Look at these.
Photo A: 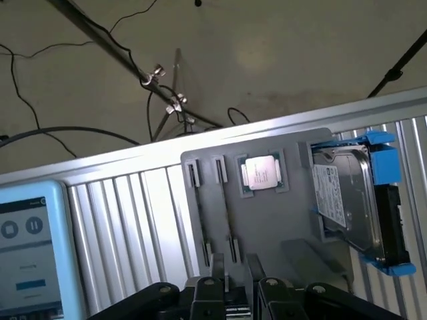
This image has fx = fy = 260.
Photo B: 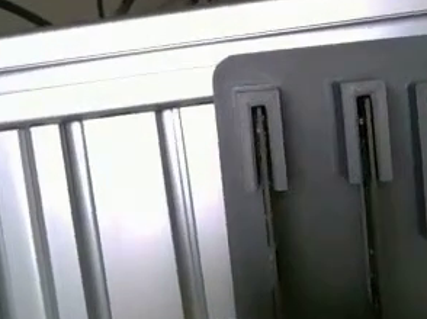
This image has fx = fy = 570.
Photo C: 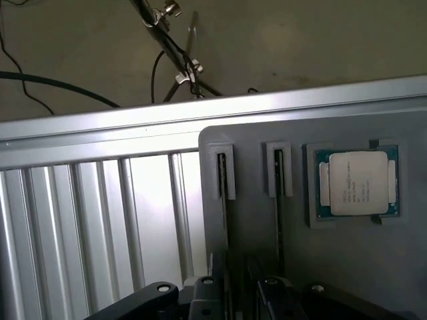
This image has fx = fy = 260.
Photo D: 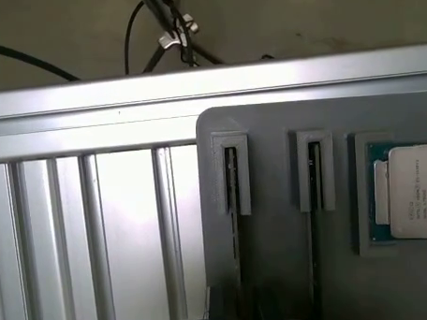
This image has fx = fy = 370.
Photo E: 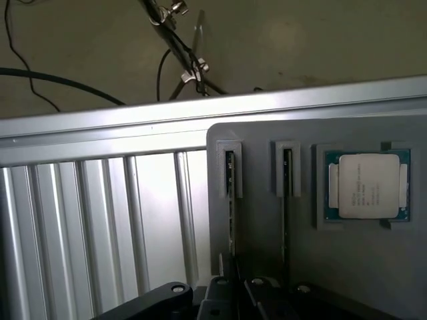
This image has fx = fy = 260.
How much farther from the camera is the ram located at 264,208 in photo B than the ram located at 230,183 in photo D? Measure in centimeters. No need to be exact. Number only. 4
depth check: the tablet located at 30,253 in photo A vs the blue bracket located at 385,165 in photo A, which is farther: tablet
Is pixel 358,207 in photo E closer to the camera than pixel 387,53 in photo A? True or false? true
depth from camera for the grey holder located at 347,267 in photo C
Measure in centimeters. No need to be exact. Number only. 19
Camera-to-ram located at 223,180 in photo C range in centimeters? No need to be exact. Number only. 17
